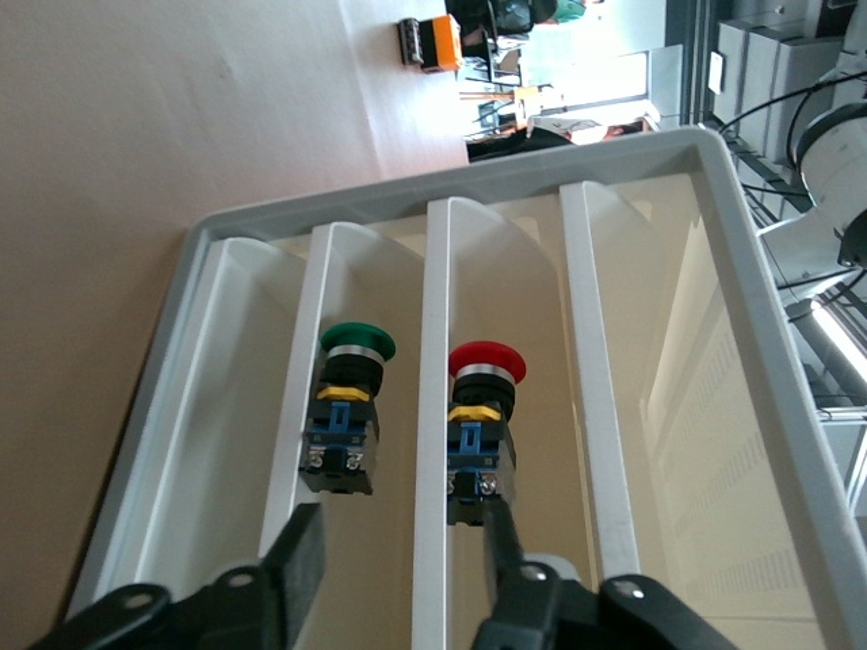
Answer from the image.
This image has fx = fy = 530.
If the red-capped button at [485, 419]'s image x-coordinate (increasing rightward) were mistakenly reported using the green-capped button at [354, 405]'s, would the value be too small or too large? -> too small
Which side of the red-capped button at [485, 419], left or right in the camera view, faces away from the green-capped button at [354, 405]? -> right
